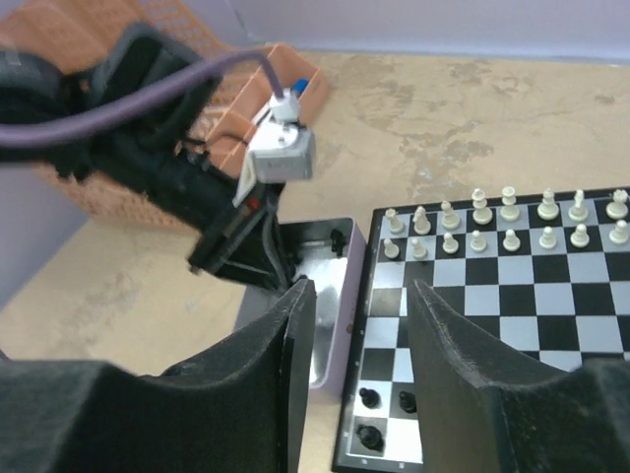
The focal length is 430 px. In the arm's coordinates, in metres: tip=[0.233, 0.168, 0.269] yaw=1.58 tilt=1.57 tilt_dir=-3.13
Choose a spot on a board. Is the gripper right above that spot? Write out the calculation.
Board: pixel (573, 303)
Going straight down, the gripper lands at: (461, 454)
Offset right in the picture ≈ 0.115 m
Offset up in the picture ≈ 0.110 m
Picture right, in the arm's axes = (cos(yaw), sin(yaw)) = (cos(1.58), sin(1.58)) = (-0.009, 1.000)
Picture up, in the arm's axes = (-sin(yaw), cos(yaw)) = (-1.000, -0.009)
Move = offset right × picture right + offset up × picture up = 0.115 × (-0.009, 1.000) + 0.110 × (-1.000, -0.009) = (-0.111, 0.114) m
New position = tip + move = (0.233, 0.168) + (-0.111, 0.114) = (0.122, 0.282) m
Distance to move = √((-0.111)² + 0.114²) = 0.159 m
Lined up (within 0.02 m)? 0.159 ≥ 0.02, so no
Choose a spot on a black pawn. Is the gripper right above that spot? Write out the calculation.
Black pawn: pixel (370, 398)
Going straight down, the gripper lands at: (461, 454)
Offset right in the picture ≈ -0.071 m
Offset up in the picture ≈ 0.045 m
Picture right, in the arm's axes = (cos(yaw), sin(yaw)) = (cos(1.58), sin(1.58)) = (-0.009, 1.000)
Picture up, in the arm's axes = (-sin(yaw), cos(yaw)) = (-1.000, -0.009)
Move = offset right × picture right + offset up × picture up = -0.071 × (-0.009, 1.000) + 0.045 × (-1.000, -0.009) = (-0.044, -0.071) m
New position = tip + move = (0.233, 0.168) + (-0.044, -0.071) = (0.189, 0.097) m
Distance to move = √((-0.044)² + (-0.071)²) = 0.084 m
Lined up (within 0.02 m)? 0.084 ≥ 0.02, so no
